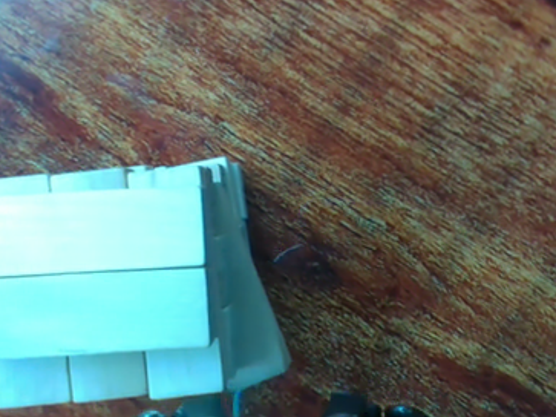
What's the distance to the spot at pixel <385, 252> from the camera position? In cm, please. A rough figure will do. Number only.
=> 31
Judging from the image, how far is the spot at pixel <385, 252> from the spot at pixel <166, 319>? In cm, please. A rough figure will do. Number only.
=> 13
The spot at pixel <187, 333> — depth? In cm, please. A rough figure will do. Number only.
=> 22
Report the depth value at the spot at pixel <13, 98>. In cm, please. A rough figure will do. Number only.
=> 32
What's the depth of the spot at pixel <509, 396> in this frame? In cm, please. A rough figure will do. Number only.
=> 31
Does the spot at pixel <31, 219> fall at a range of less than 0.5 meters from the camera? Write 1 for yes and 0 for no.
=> 1
